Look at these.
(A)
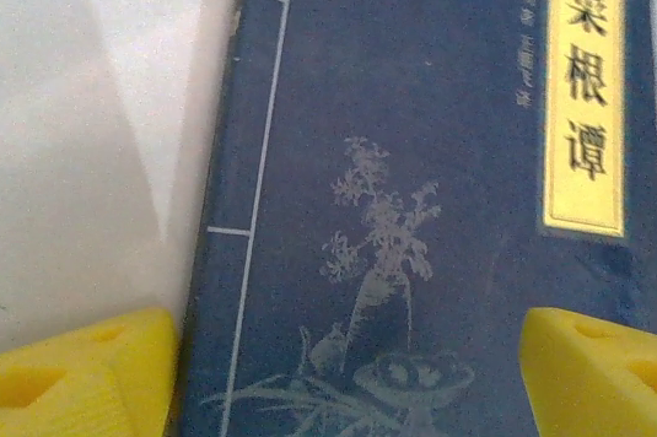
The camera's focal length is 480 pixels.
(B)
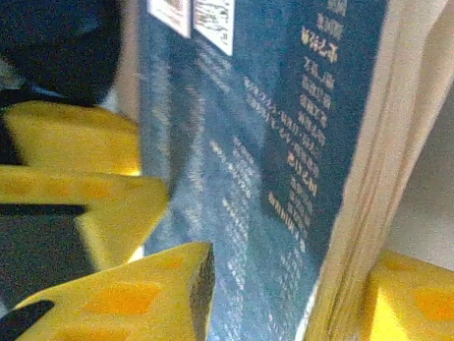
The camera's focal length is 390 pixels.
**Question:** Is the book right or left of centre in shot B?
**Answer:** right

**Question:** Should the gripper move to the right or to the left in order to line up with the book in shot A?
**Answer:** right

